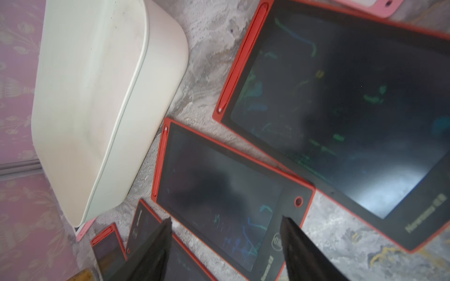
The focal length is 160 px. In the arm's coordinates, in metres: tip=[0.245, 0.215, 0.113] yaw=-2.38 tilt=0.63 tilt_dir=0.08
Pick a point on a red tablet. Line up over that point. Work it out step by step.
Red tablet: pixel (185, 266)
Going straight down, the gripper lands at: (269, 179)
Error right in the picture ≈ -0.131 m
Error up in the picture ≈ -0.157 m
Picture right, in the arm's axes = (cos(yaw), sin(yaw)) = (cos(-2.38), sin(-2.38)) = (-0.724, -0.690)
Picture up, in the arm's axes = (-sin(yaw), cos(yaw)) = (0.690, -0.724)
Move = error right · picture right + error up · picture up = -0.131 · (-0.724, -0.690) + (-0.157) · (0.690, -0.724) = (-0.013, 0.204) m
Goal = tip + move = (0.245, 0.215) + (-0.013, 0.204) = (0.232, 0.419) m
Distance to move = √((-0.013)² + 0.204²) = 0.204 m
Already lined up (within 0.02 m)? 0.204 ≥ 0.02, so no
